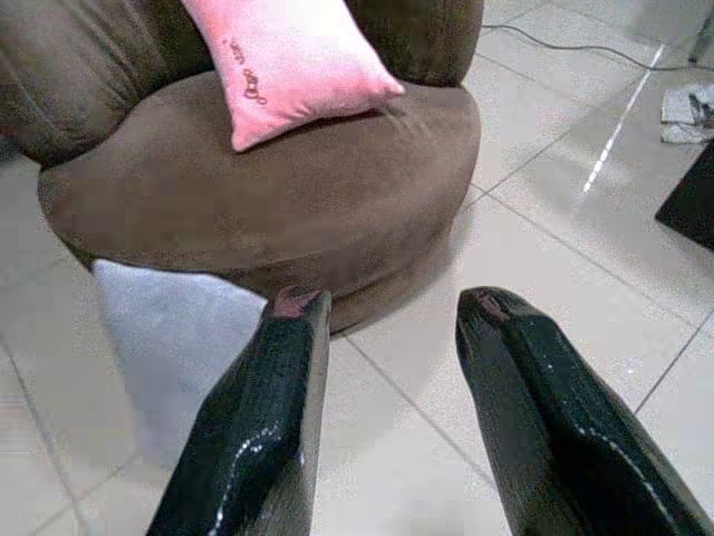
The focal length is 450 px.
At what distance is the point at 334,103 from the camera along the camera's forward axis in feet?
2.200

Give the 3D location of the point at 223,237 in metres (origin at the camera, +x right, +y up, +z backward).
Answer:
(-0.180, 0.036, -0.618)

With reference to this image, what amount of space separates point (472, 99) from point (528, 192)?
0.398 meters

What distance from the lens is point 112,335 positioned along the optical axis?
58.5 cm

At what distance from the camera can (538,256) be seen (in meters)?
1.027

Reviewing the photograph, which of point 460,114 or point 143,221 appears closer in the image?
point 143,221

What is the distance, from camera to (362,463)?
776mm

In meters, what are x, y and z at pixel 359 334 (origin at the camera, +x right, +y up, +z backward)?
(0.007, -0.142, -0.911)

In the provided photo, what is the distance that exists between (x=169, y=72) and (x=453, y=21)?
53.9 centimetres

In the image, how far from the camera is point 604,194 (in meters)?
1.145

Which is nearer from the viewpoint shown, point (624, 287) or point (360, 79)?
point (360, 79)

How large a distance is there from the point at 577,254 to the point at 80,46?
40.81 inches

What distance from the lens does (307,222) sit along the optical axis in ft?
2.064

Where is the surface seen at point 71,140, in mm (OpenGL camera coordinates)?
(-454, 197, -726)

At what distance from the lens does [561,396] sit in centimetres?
6.1

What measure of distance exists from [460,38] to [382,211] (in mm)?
365

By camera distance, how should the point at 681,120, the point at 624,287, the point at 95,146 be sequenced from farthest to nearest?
the point at 681,120
the point at 624,287
the point at 95,146

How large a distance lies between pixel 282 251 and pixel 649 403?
0.715 metres

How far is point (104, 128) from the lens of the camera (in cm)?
76.4

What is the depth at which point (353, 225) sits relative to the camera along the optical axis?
641mm

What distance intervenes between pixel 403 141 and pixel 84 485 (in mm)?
782

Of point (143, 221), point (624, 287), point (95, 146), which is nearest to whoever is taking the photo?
point (143, 221)

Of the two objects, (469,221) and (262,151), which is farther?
(469,221)
